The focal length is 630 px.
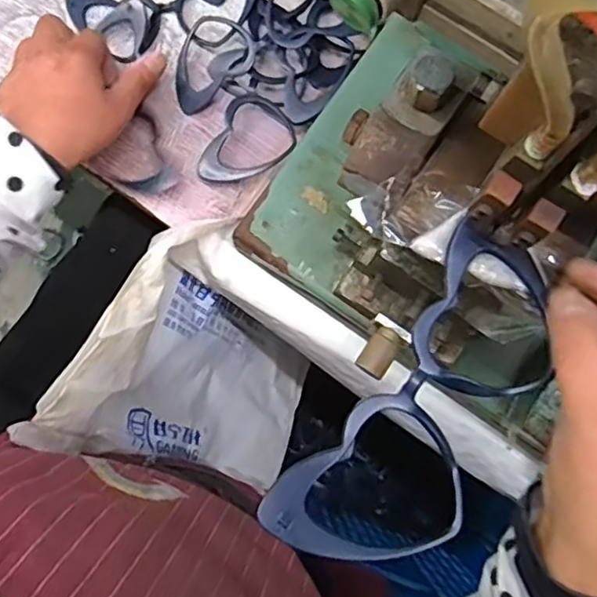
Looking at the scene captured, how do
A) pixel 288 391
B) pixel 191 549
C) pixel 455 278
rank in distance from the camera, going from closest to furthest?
pixel 455 278 → pixel 191 549 → pixel 288 391

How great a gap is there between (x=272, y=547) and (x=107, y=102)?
0.980 feet

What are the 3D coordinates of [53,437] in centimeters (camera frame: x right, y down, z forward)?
(-15.3, 8.6, 40.0)

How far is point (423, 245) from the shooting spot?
263mm

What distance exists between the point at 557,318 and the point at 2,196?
31.0 centimetres

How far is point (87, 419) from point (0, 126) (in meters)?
0.192

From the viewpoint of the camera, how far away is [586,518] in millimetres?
221

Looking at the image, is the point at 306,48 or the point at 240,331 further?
the point at 240,331

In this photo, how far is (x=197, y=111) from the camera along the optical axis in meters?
0.457

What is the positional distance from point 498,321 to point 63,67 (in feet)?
1.034

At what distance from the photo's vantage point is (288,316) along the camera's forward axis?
17.67 inches

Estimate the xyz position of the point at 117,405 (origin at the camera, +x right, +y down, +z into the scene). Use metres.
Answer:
(-0.134, 0.079, 0.474)

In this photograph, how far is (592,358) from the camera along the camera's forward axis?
22.4 centimetres

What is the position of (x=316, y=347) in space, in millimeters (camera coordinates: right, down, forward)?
(13, 34, 450)

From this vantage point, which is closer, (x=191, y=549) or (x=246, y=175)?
(x=191, y=549)

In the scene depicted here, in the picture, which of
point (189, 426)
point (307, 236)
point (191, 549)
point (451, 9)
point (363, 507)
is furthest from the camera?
point (363, 507)

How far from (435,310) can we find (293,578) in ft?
0.637

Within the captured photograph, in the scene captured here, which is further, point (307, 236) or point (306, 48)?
point (306, 48)

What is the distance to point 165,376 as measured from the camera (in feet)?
1.799

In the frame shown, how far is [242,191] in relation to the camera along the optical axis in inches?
17.87

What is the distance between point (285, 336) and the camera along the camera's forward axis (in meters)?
0.460

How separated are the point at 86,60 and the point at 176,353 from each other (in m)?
0.256

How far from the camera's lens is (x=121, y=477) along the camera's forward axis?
339 millimetres
